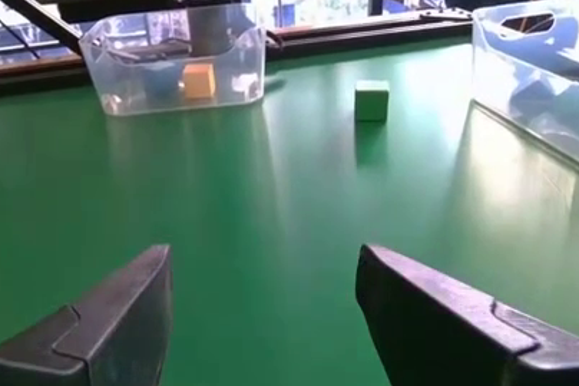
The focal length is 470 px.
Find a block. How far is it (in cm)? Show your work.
Position in the image: (370, 108)
Endpoints: (371, 81), (371, 121)
Apparent size = 121 - 81 = 40 px
Real size: about 3.8 cm
Distance from the camera = focal length * real size / apparent size = 470 * 3.8 / 40 = 44.6 cm
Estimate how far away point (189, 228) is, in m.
0.330
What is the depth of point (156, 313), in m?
0.091
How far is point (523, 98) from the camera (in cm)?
40.6
